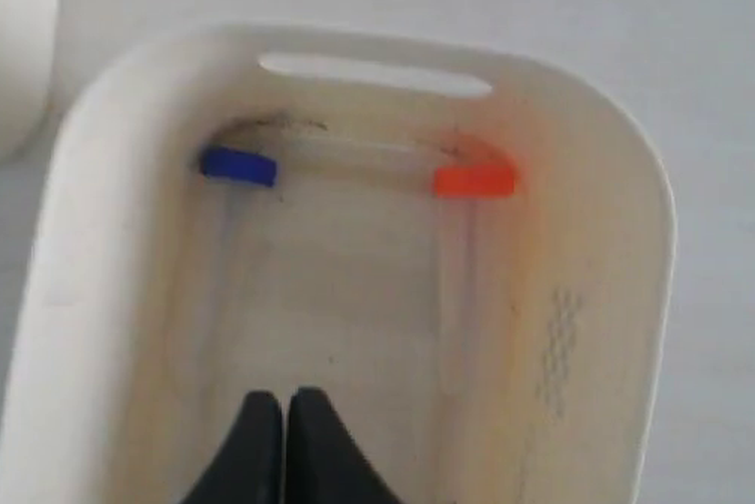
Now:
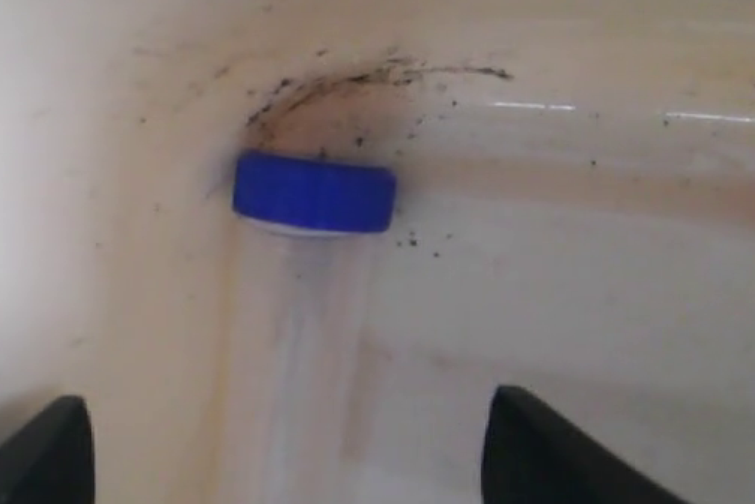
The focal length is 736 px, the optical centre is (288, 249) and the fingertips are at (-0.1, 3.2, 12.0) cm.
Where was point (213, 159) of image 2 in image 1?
[194, 150]
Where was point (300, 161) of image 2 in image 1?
[235, 150]
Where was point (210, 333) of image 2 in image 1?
[186, 232]
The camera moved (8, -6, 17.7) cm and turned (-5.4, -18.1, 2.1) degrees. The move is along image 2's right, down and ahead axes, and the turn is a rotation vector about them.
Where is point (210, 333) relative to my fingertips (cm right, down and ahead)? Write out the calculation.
Same point in image 1: (186, 232)
Lens distortion: small
With the camera's turn undone = (186, 232) rotated by (5.4, 18.1, -2.1) degrees = (419, 161)
Shift in x = 419 − 210 = 209 px
Pixels from centre = 419 − 288 = 131 px
Depth = (focal length × move right − pixels from centre × move ahead) / shift = (736 × 8 − 131 × 17.7) / 209 = (5888 − 2318.7) / 209 = 3569.3 / 209 = 17.1 cm
Right of the camera = (x − centre x) × depth / focal length = (210 − 288) × 17.1 / 736 = -1.8 cm
Down from the camera = (y − centre y) × depth / focal length = (333 − 249) × 17.1 / 736 = 2.0 cm
Offset = (right, down, depth) − fingertips = (-1.8, 2.0, 17.1) − (-0.1, 3.2, 12.0) = (-1.7, -1.2, 5.1) cm
Between the fingers? no
